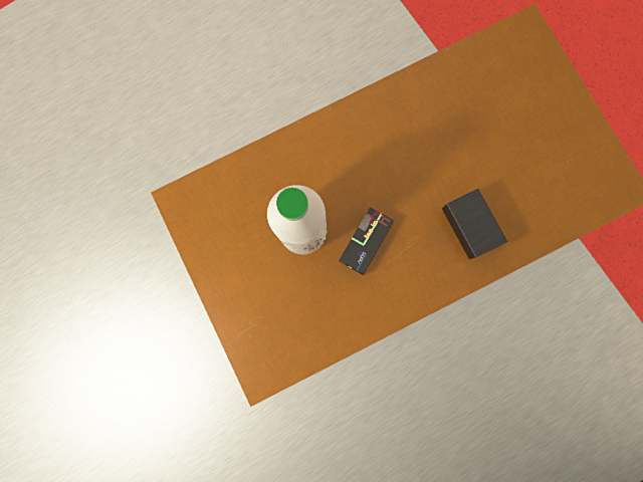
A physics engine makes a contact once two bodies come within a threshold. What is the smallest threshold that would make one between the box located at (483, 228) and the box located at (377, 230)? 66 millimeters
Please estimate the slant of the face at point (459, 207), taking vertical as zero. 90°
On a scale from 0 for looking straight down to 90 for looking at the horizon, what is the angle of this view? 8°
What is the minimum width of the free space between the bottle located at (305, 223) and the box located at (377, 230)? 29 millimeters
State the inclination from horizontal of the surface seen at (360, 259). 0°
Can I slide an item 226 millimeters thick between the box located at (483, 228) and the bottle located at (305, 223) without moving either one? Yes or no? no
